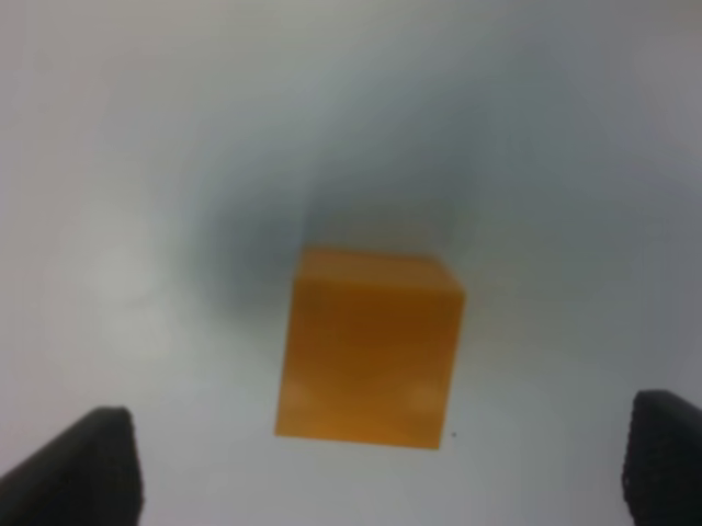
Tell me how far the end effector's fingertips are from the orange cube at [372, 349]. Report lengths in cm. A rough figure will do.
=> 4 centimeters
